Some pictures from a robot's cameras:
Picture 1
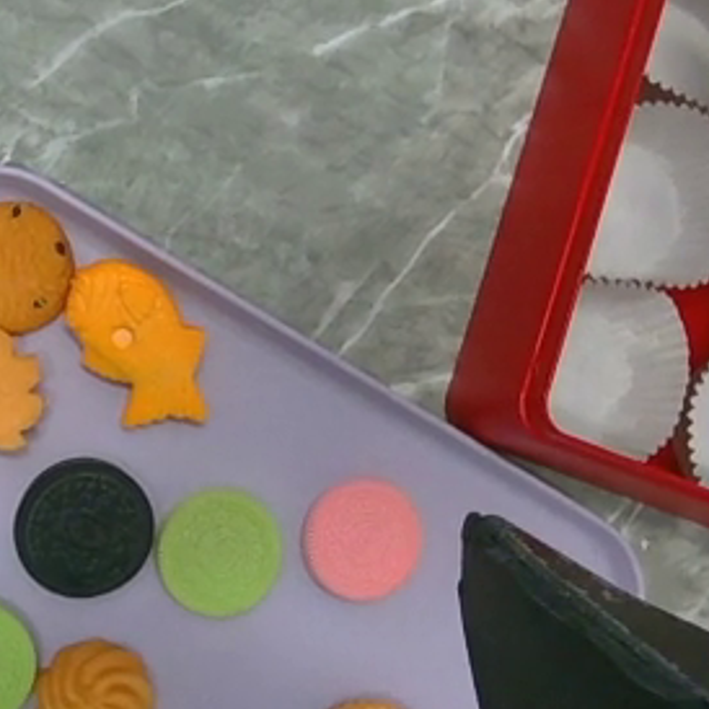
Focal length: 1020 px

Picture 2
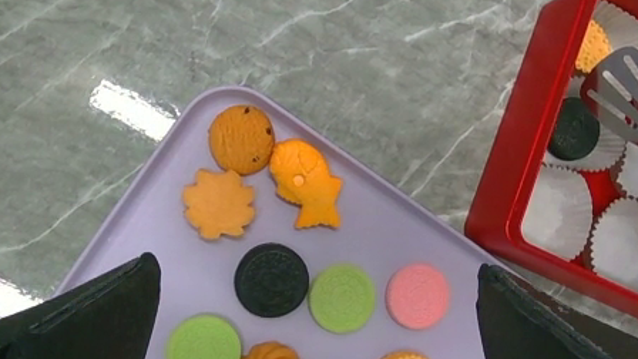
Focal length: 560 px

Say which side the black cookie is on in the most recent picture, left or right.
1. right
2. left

1

